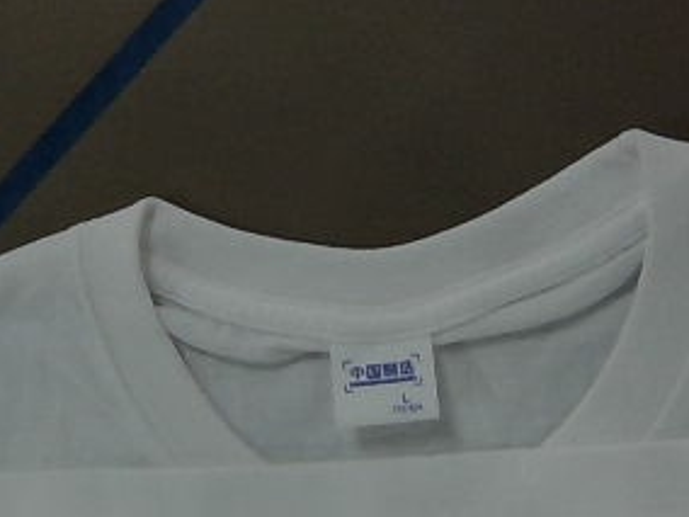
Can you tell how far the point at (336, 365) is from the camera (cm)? 33.7
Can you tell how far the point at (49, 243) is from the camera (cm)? 34.9
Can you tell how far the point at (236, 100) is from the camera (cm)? 34.3
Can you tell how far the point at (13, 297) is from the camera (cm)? 35.1
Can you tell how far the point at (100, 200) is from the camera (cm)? 35.1
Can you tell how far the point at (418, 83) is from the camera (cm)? 33.4
